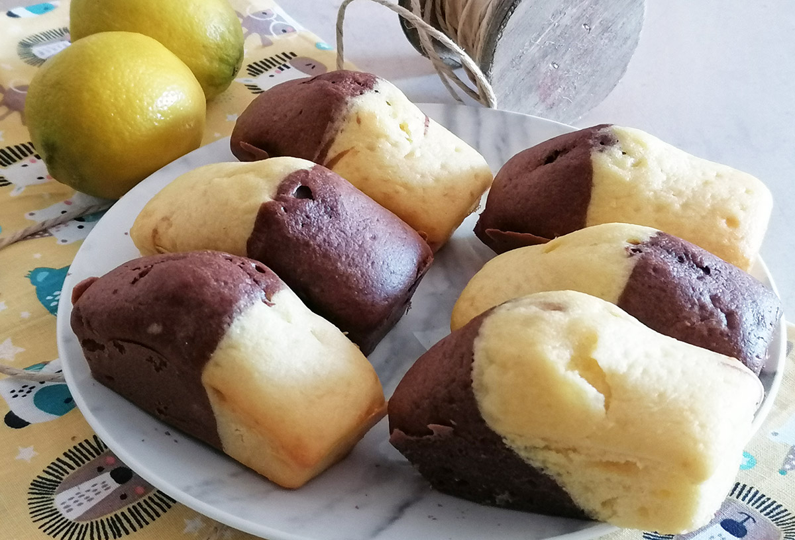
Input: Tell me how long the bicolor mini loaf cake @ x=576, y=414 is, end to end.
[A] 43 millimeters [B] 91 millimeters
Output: [B]
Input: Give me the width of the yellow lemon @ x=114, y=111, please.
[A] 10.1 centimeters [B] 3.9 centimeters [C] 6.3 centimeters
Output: [C]
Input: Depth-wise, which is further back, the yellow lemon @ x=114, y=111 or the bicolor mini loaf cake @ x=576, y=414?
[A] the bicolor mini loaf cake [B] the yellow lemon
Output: [B]
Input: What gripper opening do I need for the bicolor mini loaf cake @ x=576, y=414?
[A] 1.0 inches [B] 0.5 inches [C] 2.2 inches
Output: [C]
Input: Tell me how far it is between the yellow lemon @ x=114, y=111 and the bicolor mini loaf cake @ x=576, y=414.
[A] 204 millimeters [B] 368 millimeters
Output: [A]
